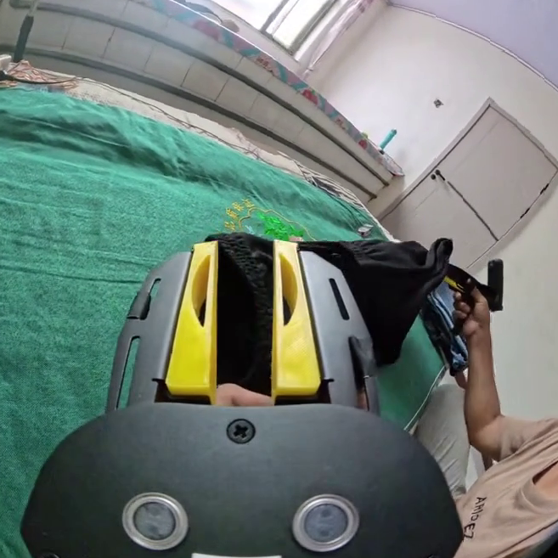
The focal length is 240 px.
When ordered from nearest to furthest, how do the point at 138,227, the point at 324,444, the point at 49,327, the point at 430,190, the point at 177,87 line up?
the point at 324,444 < the point at 49,327 < the point at 138,227 < the point at 177,87 < the point at 430,190

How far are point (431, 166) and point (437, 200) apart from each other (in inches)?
16.43

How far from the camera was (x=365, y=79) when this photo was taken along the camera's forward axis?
267.3 centimetres

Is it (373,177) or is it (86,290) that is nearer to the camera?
(86,290)

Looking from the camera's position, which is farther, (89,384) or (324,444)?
(89,384)

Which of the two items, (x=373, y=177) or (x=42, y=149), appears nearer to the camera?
(x=42, y=149)

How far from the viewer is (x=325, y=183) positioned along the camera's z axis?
46.09 inches

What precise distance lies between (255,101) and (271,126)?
249mm

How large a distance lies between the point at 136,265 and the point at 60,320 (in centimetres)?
11.7

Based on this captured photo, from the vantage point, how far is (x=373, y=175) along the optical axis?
254.9cm

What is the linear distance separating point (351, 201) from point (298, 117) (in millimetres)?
861

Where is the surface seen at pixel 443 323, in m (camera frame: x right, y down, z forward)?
(0.650, 0.188, 0.827)

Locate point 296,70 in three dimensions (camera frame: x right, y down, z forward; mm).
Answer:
(391, -3218, 2839)

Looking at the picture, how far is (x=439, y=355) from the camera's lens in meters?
0.792

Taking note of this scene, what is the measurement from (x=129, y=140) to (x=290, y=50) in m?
4.044

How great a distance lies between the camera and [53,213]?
0.209 m

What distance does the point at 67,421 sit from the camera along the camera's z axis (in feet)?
0.424

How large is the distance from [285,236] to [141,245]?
34.6 cm

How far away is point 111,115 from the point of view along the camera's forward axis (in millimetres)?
361

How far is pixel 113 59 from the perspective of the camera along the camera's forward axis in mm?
689

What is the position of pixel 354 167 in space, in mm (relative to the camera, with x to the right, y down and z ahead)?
(827, -1142, 2297)

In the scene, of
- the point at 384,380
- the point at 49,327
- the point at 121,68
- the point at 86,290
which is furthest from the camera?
the point at 121,68

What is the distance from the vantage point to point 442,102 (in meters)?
2.082
